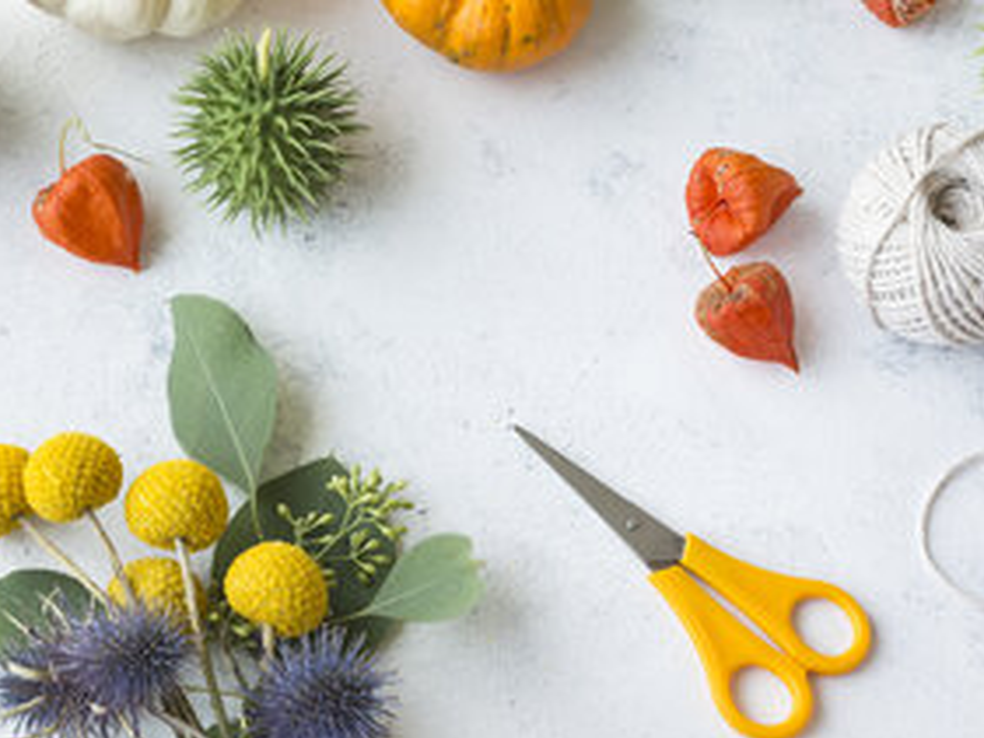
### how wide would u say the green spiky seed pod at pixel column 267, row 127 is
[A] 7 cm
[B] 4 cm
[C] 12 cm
[A]

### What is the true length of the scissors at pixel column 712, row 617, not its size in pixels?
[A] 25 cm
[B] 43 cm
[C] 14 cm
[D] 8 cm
[C]

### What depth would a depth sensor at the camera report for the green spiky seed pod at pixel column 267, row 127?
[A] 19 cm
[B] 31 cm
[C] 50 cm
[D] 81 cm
[D]

